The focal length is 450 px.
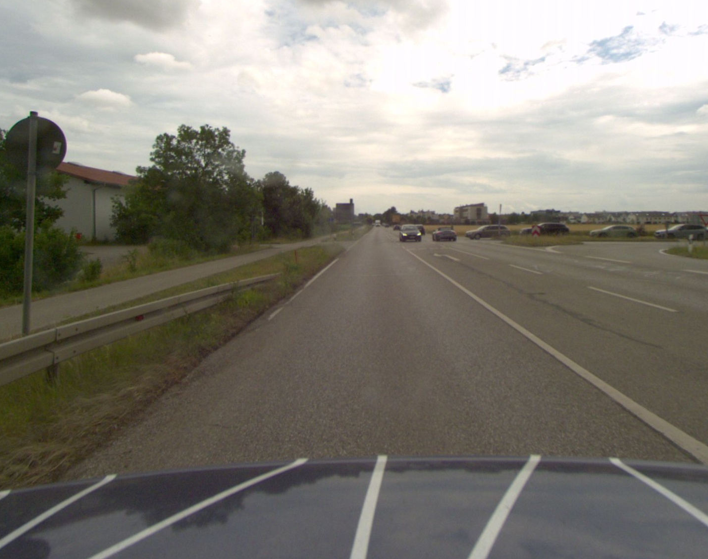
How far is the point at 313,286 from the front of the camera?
42.2 feet

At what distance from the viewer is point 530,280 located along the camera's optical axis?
1244 centimetres

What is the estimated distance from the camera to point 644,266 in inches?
577

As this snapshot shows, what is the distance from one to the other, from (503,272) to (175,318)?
10.9m

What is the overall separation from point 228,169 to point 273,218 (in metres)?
23.3

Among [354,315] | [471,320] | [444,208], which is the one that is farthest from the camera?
[444,208]

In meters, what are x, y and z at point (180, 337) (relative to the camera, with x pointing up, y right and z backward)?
(-0.73, -2.24, -6.19)

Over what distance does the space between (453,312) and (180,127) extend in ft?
91.4

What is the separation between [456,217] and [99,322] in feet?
196

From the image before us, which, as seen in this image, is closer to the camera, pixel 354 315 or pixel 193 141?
pixel 354 315

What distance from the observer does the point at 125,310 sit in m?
10.7

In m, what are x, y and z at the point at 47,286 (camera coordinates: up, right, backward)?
(-0.14, -8.80, -13.79)

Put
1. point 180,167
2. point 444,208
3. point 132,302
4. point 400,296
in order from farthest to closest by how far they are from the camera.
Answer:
point 444,208 → point 180,167 → point 132,302 → point 400,296

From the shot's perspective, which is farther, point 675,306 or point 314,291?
point 314,291

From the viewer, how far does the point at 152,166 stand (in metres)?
28.0

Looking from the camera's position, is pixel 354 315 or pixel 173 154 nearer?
pixel 354 315

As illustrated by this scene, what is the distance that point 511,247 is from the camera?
27.5m

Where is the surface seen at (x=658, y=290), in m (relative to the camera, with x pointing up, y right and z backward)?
(-0.24, 6.93, -9.93)

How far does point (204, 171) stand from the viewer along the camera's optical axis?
97.6ft

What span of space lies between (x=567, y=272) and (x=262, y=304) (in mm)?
9888

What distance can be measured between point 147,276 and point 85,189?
34370 millimetres

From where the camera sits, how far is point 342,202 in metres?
64.6

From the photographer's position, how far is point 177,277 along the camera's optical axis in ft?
55.6
